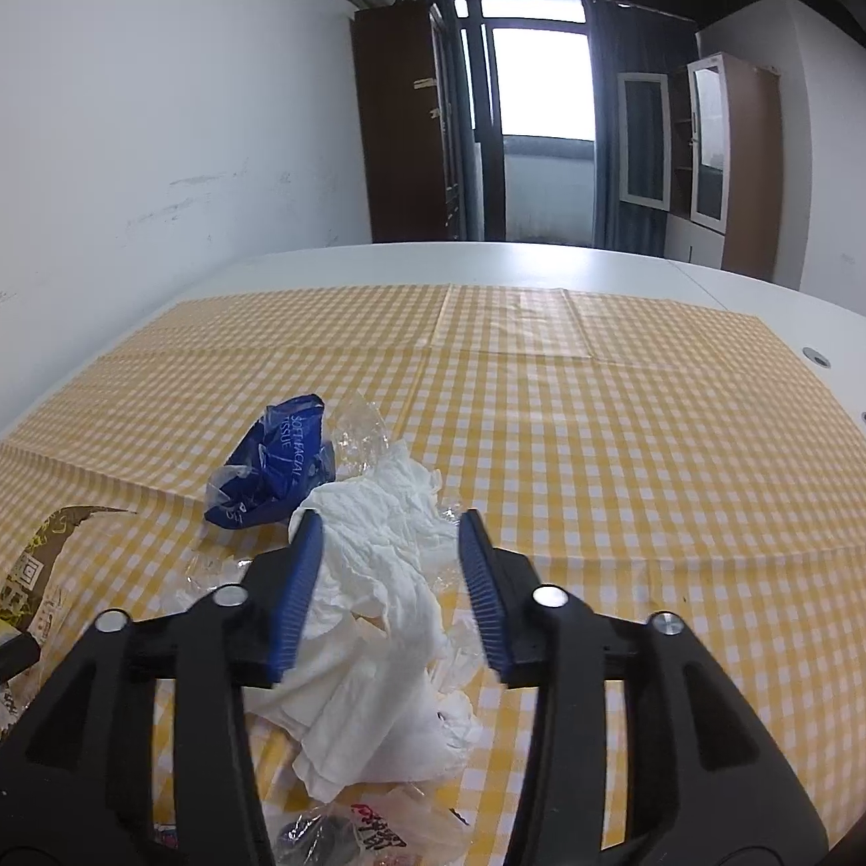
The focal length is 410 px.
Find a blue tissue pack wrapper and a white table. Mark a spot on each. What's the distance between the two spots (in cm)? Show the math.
Blue tissue pack wrapper: pixel (276, 466), depth: about 23.7 cm
White table: pixel (525, 266), depth: about 73.5 cm
Difference in the image plane: about 47.5 cm
Depth difference = 73.5 - 23.7 = 49.8 cm
Total distance = sqrt(difference in the image plane^2 + depth difference^2) = sqrt(47.5^2 + 49.8^2) = 68.8 cm
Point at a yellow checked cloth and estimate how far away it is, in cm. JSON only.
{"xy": [625, 433], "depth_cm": 31.5}
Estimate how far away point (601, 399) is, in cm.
36.1
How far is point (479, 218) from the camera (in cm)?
290.3
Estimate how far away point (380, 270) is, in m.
0.774
